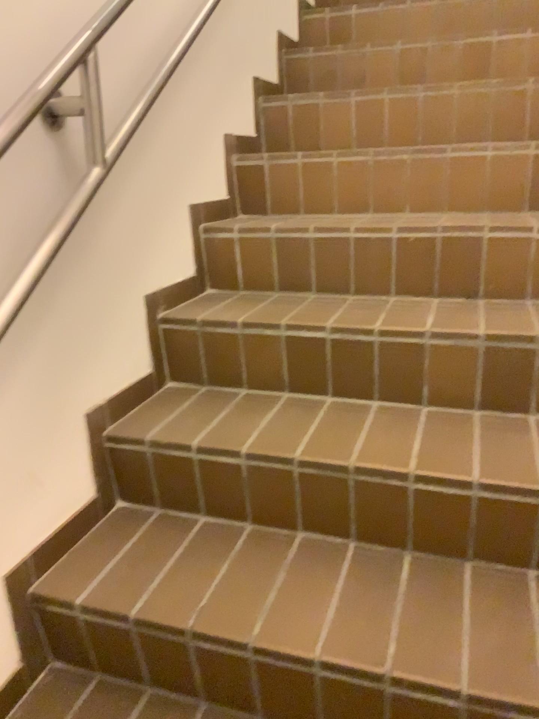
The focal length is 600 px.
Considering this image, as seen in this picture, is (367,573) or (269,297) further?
(269,297)

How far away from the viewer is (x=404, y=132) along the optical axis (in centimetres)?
190

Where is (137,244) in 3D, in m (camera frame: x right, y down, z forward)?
(-0.30, -0.24, 1.36)

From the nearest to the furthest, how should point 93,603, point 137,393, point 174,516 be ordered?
point 93,603 → point 174,516 → point 137,393

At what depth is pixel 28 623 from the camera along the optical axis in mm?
1071

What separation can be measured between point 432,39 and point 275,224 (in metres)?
1.14

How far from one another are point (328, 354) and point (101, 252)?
540 millimetres

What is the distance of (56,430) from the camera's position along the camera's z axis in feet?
3.71

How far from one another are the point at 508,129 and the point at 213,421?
1.24m

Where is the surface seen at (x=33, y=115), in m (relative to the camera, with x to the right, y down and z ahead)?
(-0.39, -0.39, 1.00)

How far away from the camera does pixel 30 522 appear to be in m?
1.07

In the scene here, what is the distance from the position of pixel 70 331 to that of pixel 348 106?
51.7 inches

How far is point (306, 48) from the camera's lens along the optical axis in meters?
2.37

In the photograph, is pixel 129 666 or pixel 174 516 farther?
pixel 174 516

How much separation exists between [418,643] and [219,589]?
34 centimetres

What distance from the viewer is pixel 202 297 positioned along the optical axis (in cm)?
158

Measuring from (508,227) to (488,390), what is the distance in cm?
43

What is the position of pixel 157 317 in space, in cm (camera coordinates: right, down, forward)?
(-26, -8, 143)

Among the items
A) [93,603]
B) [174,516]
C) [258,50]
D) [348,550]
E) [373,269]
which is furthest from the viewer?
[258,50]

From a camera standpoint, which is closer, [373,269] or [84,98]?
[84,98]

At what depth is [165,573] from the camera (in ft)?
3.59

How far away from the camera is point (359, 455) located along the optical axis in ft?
3.69

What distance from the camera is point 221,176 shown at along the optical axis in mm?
1790
